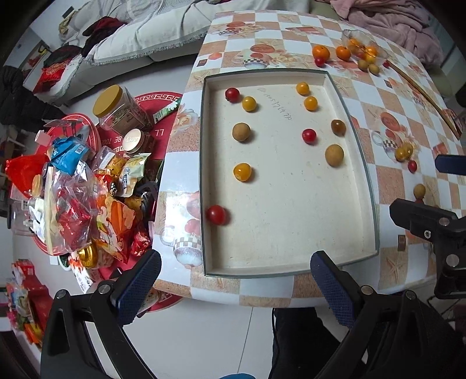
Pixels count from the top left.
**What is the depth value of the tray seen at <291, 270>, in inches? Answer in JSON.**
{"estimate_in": 7.1}

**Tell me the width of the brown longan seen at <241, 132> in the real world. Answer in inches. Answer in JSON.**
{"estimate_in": 1.0}

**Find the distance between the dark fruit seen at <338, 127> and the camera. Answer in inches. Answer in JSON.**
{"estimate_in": 8.4}

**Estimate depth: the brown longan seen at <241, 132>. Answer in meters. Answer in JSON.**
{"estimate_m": 0.223}

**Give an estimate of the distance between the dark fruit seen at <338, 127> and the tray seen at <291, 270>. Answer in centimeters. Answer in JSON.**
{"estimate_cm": 20.3}

